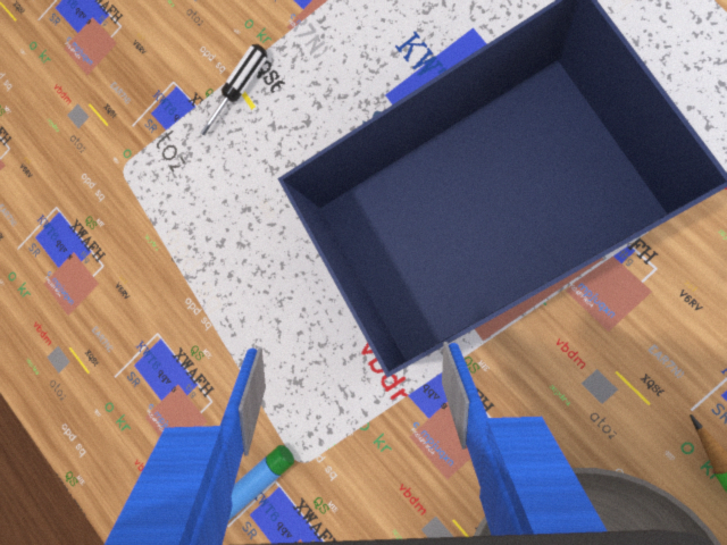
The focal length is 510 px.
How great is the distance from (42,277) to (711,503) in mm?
535

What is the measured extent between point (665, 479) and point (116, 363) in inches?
16.33

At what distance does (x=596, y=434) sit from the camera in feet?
1.113

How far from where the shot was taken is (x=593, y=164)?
35.3 cm

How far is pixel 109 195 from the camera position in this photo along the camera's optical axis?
435 mm

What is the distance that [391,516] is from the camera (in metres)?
0.361

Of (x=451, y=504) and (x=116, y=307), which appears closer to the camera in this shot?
(x=451, y=504)

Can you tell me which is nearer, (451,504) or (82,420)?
(451,504)

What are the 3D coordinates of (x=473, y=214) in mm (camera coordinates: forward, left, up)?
(367, -80, 42)

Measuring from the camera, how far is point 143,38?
0.443 metres

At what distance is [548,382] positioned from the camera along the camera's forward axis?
1.144 feet

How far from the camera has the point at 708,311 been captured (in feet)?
1.091

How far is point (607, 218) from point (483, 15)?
17.9 cm

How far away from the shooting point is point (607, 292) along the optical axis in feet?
1.136

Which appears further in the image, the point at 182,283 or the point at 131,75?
the point at 131,75

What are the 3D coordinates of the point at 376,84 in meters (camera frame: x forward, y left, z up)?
(0.394, -0.010, 0.147)

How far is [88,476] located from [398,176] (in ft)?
1.144
